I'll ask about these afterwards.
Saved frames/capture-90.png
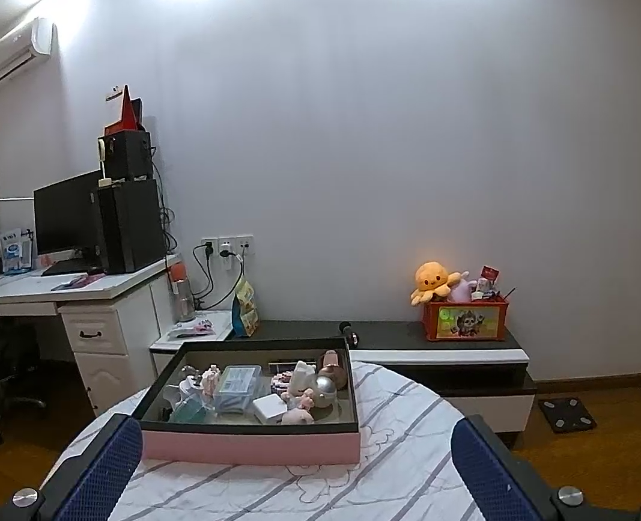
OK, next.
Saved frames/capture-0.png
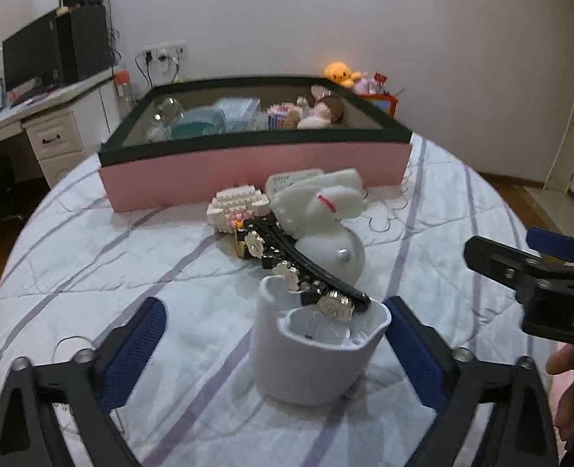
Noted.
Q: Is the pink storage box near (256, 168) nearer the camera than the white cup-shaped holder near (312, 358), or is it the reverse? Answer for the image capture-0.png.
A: the white cup-shaped holder
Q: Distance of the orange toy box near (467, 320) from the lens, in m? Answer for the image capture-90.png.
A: around 1.35 m
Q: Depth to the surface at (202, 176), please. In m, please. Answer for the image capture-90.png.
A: around 1.57 m
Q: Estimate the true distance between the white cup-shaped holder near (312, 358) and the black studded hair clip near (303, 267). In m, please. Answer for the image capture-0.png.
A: around 0.05 m
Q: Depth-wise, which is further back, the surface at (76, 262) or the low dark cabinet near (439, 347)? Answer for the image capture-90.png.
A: the surface at (76, 262)
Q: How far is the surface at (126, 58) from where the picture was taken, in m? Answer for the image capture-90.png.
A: around 1.49 m
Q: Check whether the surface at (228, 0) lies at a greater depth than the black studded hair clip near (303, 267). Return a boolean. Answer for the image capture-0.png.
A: true
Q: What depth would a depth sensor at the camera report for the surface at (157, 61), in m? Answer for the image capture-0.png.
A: around 1.03 m
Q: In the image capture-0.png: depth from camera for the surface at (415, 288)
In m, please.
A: around 0.16 m
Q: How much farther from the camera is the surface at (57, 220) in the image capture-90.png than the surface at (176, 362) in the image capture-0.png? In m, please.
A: 1.41 m
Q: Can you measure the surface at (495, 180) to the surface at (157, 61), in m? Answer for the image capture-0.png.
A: around 2.67 m
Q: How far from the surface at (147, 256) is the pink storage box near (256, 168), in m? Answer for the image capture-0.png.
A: around 0.11 m
